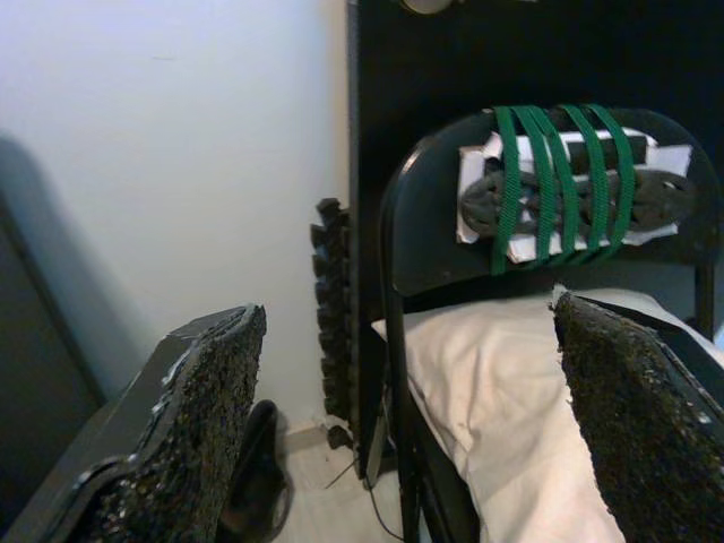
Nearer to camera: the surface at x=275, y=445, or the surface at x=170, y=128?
The surface at x=170, y=128.
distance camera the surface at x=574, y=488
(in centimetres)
The depth is 34.8 centimeters.
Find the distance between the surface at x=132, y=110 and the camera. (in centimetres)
The camera is 53.4 centimeters from the surface at x=132, y=110.
